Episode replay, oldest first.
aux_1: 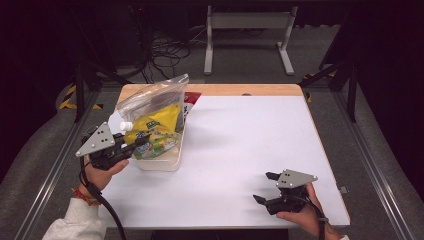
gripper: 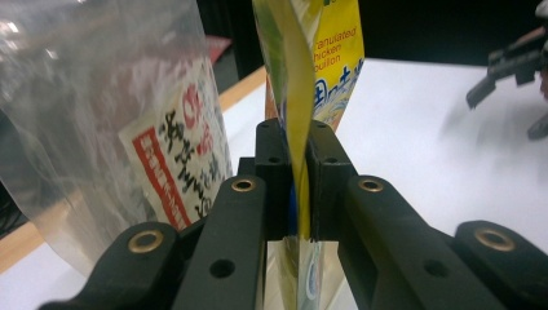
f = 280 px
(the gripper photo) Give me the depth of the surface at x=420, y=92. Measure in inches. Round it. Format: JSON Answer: {"value_in": 20}
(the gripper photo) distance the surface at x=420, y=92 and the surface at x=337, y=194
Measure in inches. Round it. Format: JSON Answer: {"value_in": 19}
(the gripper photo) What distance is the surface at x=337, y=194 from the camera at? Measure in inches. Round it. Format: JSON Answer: {"value_in": 3}
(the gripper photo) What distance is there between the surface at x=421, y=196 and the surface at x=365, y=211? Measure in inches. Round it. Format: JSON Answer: {"value_in": 11}
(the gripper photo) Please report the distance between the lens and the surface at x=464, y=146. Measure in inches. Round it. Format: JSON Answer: {"value_in": 15}
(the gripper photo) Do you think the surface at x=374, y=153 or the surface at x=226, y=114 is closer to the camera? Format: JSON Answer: {"value": "surface at x=374, y=153"}
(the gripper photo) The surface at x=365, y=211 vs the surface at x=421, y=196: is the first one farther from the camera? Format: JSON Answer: {"value": false}
